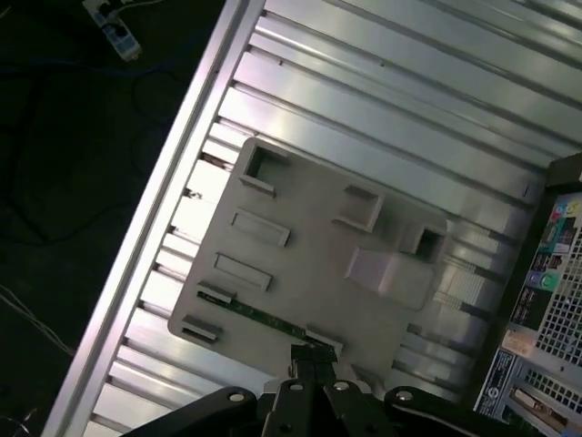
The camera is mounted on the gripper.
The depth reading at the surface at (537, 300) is 31.7 centimeters.
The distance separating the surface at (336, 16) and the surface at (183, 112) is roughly 18.4 centimeters.
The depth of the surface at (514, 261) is 36.0 centimeters.
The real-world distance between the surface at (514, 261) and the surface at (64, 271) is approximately 125.2 centimeters.
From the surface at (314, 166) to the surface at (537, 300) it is 23.6 centimeters.
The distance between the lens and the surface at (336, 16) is 36.3 centimeters.
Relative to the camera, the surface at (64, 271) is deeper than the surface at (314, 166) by 80.2 centimeters.
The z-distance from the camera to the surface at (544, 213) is 34.3 centimeters.
